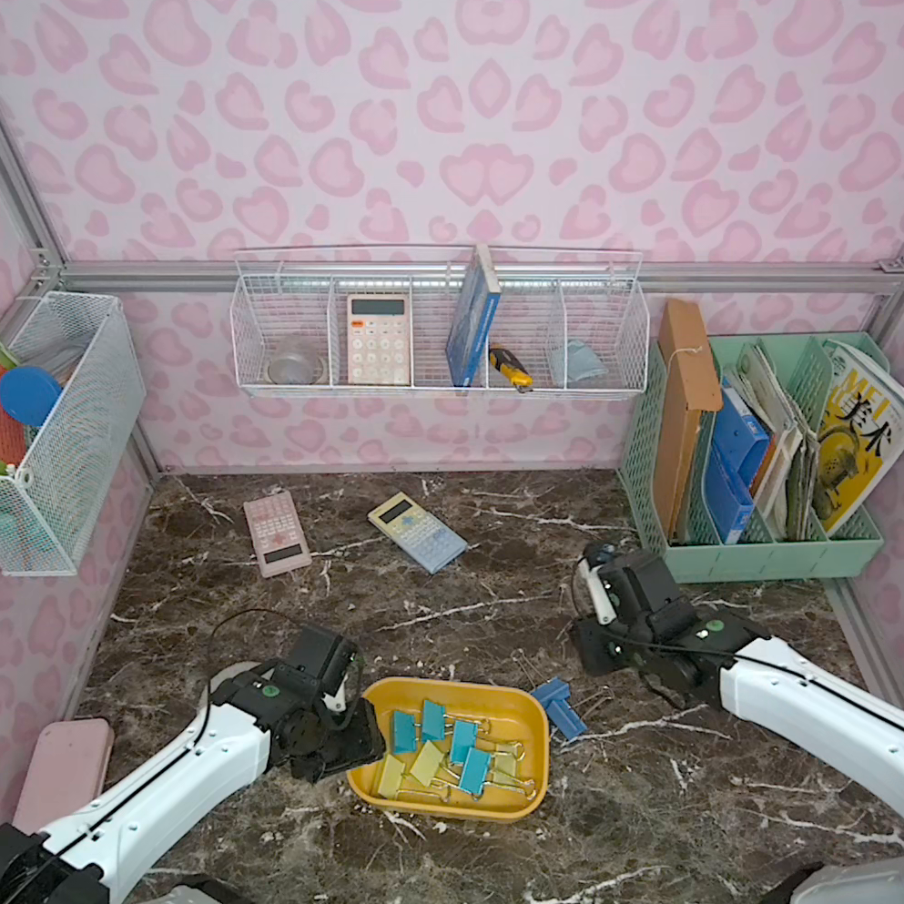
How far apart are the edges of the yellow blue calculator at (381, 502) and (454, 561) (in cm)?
17.2
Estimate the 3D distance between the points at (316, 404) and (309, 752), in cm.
65.1
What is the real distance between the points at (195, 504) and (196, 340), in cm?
28.5
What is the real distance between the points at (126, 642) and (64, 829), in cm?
60.8
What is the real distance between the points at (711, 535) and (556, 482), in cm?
28.2
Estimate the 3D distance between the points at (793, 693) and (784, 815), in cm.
41.5
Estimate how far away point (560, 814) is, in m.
0.849
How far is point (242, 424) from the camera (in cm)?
120.5
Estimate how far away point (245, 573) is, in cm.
109.4
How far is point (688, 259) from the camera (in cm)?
97.6
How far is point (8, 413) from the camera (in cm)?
77.3
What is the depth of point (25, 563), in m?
0.804
